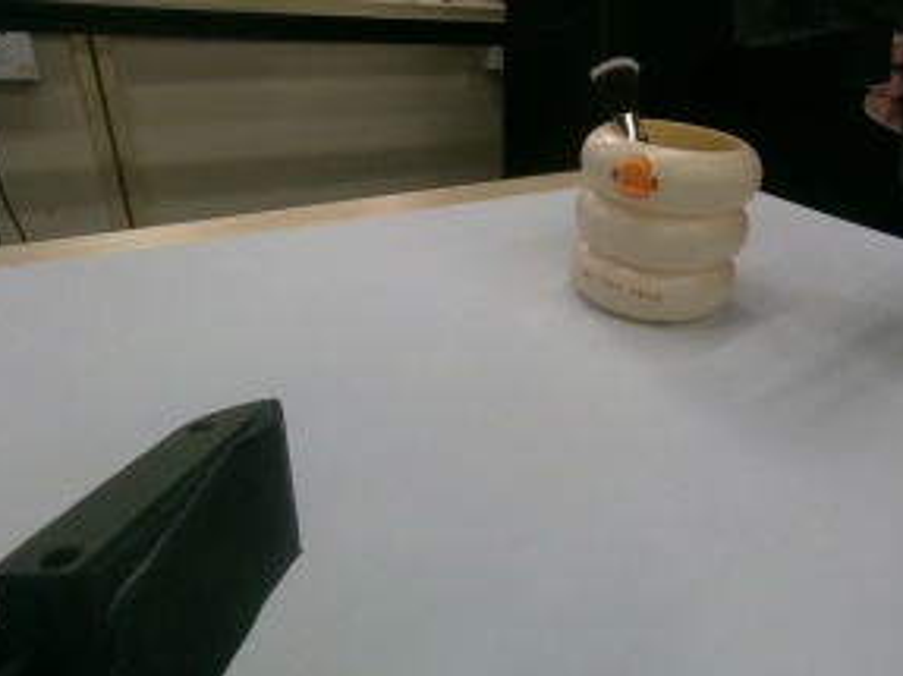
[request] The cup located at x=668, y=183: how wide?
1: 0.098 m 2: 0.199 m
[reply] 1
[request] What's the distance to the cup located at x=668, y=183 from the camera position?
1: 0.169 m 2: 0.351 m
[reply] 2
